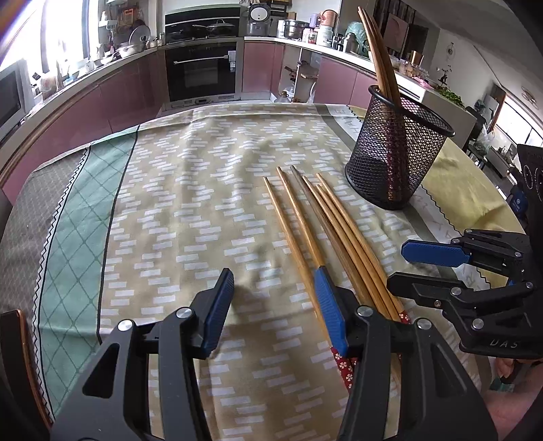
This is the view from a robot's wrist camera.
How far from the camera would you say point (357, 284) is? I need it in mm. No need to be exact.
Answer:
131 millimetres
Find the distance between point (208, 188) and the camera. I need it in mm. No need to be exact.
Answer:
179 millimetres
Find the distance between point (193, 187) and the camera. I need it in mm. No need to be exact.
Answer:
177 millimetres
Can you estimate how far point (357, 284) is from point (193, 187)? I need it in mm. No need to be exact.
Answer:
156 millimetres
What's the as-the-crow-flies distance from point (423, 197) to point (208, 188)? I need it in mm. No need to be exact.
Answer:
242 millimetres
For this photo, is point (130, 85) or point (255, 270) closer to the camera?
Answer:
point (255, 270)
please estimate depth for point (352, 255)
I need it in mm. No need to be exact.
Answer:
144 millimetres
